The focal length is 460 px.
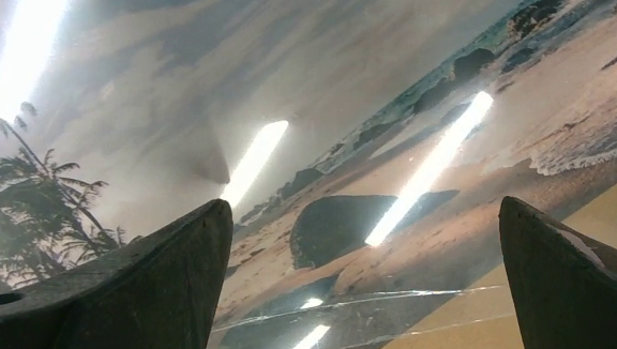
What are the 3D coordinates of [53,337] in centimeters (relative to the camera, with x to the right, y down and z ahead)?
(-3.6, 2.3, 7.2)

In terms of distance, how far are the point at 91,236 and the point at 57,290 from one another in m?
0.087

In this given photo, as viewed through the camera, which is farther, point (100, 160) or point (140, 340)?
point (100, 160)

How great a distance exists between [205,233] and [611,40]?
0.158 m

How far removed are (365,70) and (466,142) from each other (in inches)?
2.08

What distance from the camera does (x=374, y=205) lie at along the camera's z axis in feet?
0.597

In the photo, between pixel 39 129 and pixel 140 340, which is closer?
pixel 140 340

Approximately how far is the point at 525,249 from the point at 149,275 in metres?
0.091

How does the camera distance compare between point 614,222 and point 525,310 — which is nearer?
point 525,310

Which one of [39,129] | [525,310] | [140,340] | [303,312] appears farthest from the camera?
[303,312]

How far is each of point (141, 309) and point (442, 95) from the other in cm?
11.6

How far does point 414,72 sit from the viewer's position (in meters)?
0.153

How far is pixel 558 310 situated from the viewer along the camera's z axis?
9.7 centimetres

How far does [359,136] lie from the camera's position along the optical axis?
16.4 cm

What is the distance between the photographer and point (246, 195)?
6.67 inches

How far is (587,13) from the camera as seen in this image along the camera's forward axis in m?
0.150

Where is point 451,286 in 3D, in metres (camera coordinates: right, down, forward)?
(0.069, 0.053, 0.216)

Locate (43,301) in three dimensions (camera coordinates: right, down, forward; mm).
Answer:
(-41, 20, 80)

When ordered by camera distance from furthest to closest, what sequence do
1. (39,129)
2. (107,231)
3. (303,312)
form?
(303,312) → (107,231) → (39,129)

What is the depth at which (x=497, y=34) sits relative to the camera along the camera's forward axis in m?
0.150

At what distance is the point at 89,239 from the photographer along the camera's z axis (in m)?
0.168

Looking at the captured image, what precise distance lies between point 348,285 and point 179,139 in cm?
9.7

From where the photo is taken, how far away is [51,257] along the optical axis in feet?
0.557
